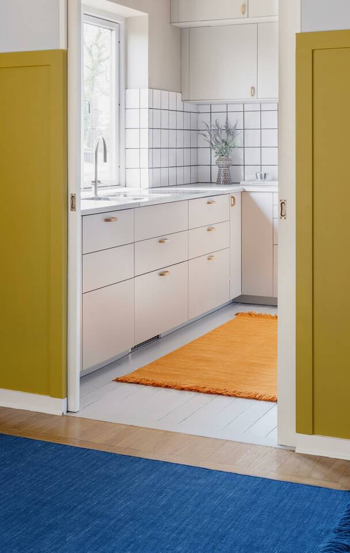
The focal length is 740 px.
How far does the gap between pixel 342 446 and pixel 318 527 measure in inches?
24.2

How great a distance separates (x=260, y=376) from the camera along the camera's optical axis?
13.1ft

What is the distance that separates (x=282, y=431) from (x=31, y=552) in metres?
1.21

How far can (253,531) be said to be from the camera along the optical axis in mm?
2297

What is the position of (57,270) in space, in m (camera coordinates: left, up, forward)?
(0.53, 0.03, 3.34)

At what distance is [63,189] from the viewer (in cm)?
329

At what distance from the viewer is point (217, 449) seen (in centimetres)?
297

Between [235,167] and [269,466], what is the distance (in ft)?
12.7

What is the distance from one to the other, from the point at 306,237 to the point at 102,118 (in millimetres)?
2720

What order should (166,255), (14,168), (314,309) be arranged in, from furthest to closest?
(166,255)
(14,168)
(314,309)

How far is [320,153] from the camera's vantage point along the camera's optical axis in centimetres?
282

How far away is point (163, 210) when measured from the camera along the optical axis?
450 cm

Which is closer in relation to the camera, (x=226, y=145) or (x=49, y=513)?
(x=49, y=513)

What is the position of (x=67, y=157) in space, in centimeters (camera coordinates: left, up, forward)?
(47, 52, 329)

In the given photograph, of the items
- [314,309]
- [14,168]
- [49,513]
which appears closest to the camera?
[49,513]

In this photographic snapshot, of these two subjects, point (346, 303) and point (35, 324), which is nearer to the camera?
point (346, 303)

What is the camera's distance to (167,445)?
301 cm

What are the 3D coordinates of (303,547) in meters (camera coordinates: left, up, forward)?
(-0.38, -0.80, 2.19)

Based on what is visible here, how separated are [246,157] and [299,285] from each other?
351cm

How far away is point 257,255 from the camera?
5809mm

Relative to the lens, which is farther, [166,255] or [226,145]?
[226,145]

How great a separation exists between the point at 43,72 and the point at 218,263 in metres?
2.46

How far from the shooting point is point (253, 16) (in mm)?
5500
